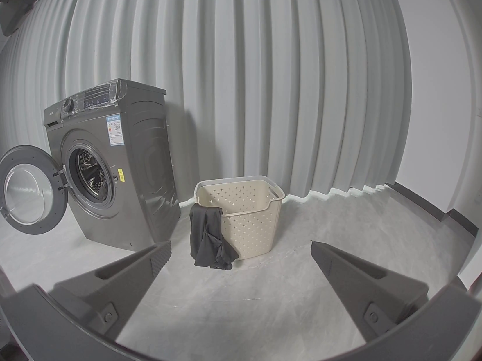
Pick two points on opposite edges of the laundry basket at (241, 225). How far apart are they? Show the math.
Real size: about 42.0 cm
Edge pixels: (237, 177), (245, 258)
Size in pixels = sqrt((245 - 237)^2 + (258 - 177)^2) = 81 px
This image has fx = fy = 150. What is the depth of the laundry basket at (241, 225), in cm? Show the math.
Distance from the camera = focal length * real size / size in pixels = 150 * 42.0 / 81 = 77.8 cm
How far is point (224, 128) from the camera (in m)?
1.023
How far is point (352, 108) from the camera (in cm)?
96.0
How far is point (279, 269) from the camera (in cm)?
63.0
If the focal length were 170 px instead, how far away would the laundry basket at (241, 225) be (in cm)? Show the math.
Distance from the camera = focal length * real size / size in pixels = 170 * 42.0 / 81 = 88.1 cm
